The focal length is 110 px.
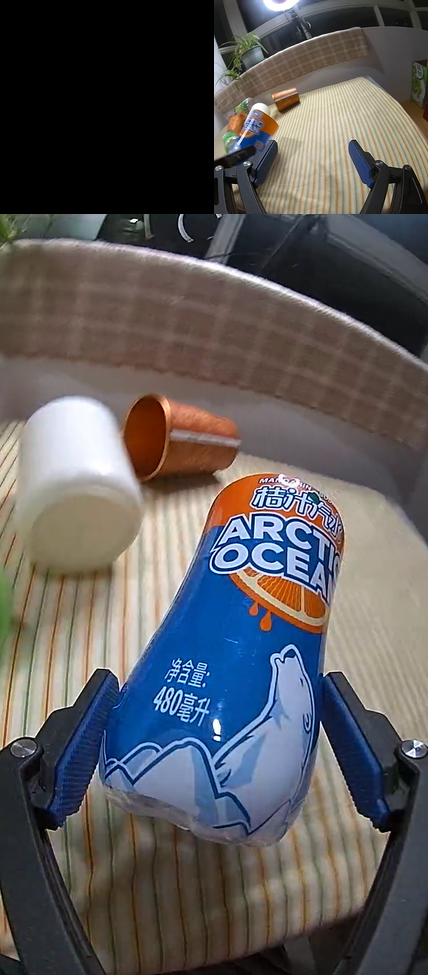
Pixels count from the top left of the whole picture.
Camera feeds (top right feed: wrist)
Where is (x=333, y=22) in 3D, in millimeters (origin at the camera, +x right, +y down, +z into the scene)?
(151, -893, 895)

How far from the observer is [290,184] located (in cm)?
14.6

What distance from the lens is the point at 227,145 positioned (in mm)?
190

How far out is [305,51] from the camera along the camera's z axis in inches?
15.07

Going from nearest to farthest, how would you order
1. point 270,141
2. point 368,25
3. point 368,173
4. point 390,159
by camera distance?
1. point 368,173
2. point 270,141
3. point 390,159
4. point 368,25

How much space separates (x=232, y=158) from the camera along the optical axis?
0.098m

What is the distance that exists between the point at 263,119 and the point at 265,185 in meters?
0.129

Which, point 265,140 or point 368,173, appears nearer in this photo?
point 368,173

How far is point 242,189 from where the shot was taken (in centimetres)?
3.9

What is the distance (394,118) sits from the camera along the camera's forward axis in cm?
19.0

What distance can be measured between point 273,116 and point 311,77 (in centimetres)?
21.7

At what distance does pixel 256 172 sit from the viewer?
0.060 meters

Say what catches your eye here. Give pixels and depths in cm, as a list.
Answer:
- copper cup [287,99]: 34.3 cm
- tabletop [333,129]: 22.7 cm

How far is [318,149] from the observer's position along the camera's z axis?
7.68 inches

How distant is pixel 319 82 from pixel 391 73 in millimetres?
357

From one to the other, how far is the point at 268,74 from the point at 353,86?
0.347m

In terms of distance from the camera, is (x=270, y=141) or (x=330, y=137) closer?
(x=270, y=141)

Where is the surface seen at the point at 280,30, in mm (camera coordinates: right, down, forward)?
(-414, -825, 910)
